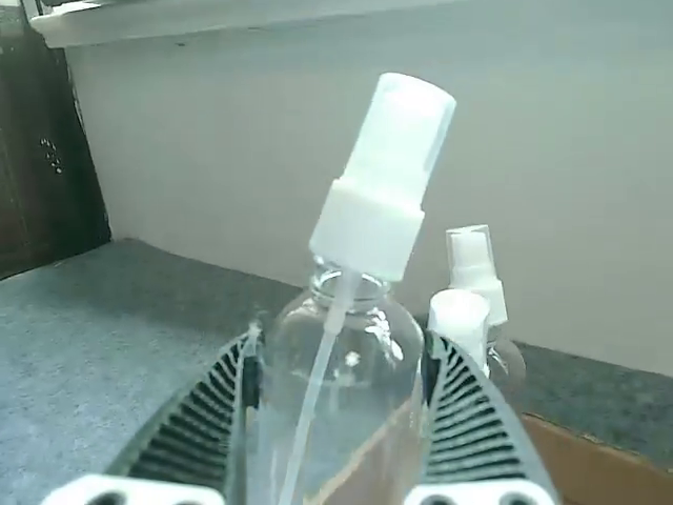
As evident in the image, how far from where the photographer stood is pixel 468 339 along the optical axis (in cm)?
13.2

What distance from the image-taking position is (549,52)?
0.955 ft

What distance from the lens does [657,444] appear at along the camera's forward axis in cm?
26.6

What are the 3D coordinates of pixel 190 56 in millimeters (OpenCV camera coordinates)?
(-152, -190, 460)

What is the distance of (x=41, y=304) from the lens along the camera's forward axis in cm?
48.4

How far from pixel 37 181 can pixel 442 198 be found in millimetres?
495

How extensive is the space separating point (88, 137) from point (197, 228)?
20.6 cm

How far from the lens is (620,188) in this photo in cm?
29.6

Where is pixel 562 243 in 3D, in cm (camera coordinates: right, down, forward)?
(14.7, -0.7, 32.7)

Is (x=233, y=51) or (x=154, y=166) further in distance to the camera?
(x=154, y=166)

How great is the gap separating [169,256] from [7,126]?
0.749 ft

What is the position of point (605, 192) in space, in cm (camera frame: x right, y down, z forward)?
(16.2, -3.9, 30.1)

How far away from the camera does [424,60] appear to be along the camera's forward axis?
0.336 metres

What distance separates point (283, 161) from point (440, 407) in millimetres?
372

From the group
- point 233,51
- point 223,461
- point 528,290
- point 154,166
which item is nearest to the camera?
point 223,461

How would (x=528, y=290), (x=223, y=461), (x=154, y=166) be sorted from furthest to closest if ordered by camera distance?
(x=154, y=166), (x=528, y=290), (x=223, y=461)

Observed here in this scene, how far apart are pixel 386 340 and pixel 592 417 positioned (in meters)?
0.232

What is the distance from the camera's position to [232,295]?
475mm

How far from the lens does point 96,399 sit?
1.109 ft

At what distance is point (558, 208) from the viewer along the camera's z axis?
12.59 inches

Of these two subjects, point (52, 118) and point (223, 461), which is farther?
point (52, 118)

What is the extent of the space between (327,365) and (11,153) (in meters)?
0.594

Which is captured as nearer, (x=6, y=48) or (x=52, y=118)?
(x=6, y=48)
